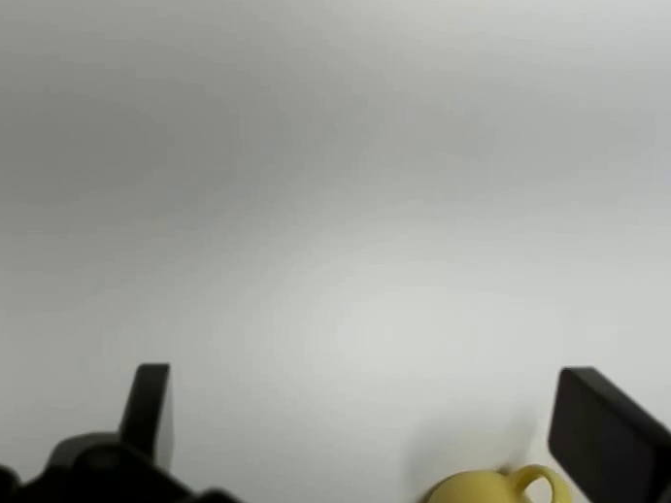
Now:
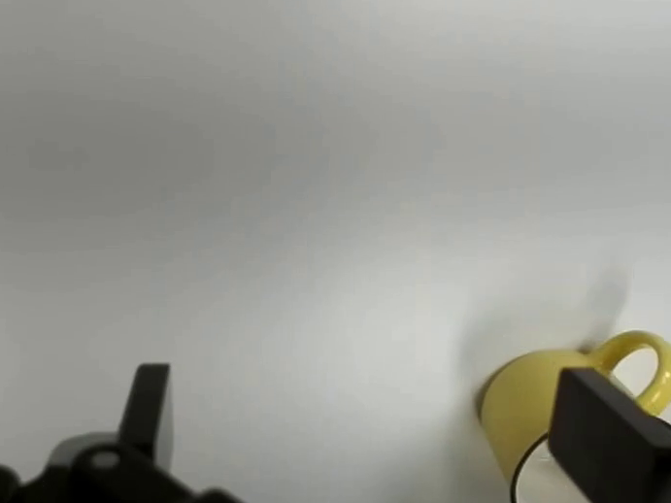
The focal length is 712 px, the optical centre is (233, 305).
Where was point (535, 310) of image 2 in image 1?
[465, 440]
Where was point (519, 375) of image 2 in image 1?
[451, 492]
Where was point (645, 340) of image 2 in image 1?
[544, 473]
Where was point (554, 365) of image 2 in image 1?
[478, 486]
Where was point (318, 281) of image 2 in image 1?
[293, 418]
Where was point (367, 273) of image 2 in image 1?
[332, 413]
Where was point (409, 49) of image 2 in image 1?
[362, 256]
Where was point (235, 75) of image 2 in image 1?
[228, 272]
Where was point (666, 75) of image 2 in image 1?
[560, 276]
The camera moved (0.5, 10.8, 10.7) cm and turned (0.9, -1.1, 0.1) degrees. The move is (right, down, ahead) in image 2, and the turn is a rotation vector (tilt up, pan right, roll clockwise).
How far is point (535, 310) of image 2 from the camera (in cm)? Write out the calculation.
Same point in image 1: (465, 440)
Lens distortion: small
Corrected for the turn = (465, 440) rotated by (-0.9, 1.1, -0.1) degrees = (481, 452)
Parallax in y = 452 − 310 = 142 px
Pixels from centre = 452 − 305 = 147 px
Depth = (focal length × move down − pixels from centre × move ahead) ÷ parallax = (712 × 10.8 − 147 × 10.7) ÷ 142 = (7689.6 − 1572.9) ÷ 142 = 6116.7 ÷ 142 = 43.1 cm
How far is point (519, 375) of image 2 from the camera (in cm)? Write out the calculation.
Same point in image 1: (451, 492)
Lens distortion: small
Corrected for the turn = (451, 492) rotated by (-0.9, 1.1, -0.1) degrees = (467, 505)
Parallax in y = 505 − 375 = 130 px
Pixels from centre = 505 − 305 = 200 px
Depth = (focal length × move down − pixels from centre × move ahead) ÷ parallax = (712 × 10.8 − 200 × 10.7) ÷ 130 = (7689.6 − 2140) ÷ 130 = 5549.6 ÷ 130 = 42.7 cm
